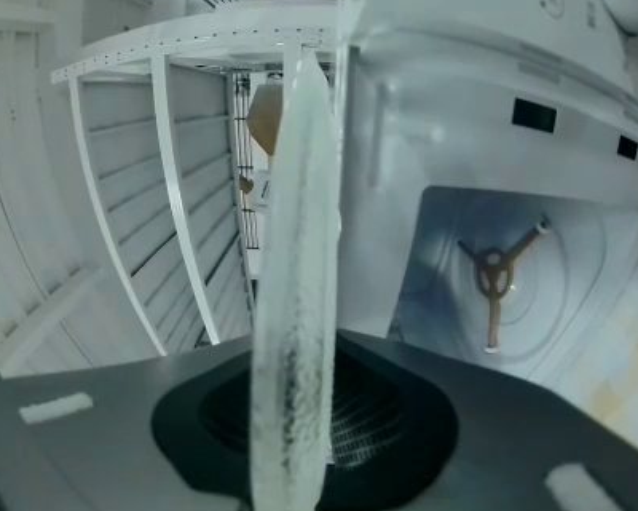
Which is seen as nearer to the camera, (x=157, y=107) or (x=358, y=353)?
(x=358, y=353)

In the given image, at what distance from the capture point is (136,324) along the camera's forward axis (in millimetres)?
2336

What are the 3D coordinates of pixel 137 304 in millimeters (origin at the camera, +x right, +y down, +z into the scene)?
(-977, 295, 1146)

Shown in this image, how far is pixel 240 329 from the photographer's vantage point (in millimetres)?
1686

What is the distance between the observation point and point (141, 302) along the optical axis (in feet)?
3.81

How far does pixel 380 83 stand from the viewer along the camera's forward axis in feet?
0.21

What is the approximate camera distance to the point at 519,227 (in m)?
0.22

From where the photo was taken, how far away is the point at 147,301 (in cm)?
122.3

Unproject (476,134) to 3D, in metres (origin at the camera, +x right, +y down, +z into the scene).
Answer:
(0.060, -0.043, 0.073)

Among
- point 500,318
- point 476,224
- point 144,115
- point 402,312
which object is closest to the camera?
point 500,318

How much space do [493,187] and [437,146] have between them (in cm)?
3.3

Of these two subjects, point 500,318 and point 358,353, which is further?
point 500,318

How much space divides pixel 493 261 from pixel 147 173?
148.7cm

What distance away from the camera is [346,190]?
89 mm

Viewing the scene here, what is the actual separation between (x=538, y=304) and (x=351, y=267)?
22.5 centimetres

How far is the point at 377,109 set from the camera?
6.9cm

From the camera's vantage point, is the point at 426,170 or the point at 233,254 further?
the point at 233,254

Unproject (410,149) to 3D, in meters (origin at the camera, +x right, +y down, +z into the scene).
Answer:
(0.033, -0.037, 0.077)

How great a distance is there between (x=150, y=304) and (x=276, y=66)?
1.48 m

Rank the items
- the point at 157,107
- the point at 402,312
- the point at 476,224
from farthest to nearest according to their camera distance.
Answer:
the point at 157,107 > the point at 402,312 > the point at 476,224

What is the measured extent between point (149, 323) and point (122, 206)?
69.1 cm

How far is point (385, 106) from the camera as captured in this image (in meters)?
0.07

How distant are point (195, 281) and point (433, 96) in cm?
111.2
